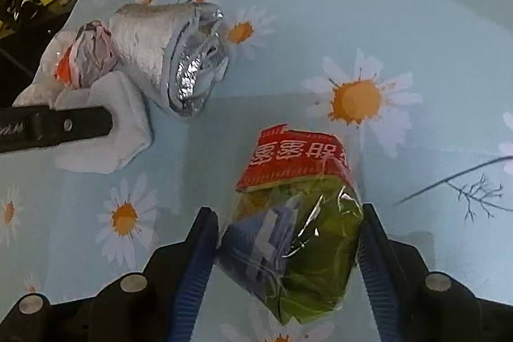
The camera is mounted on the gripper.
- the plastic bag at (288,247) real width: 4 cm
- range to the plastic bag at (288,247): 10 cm
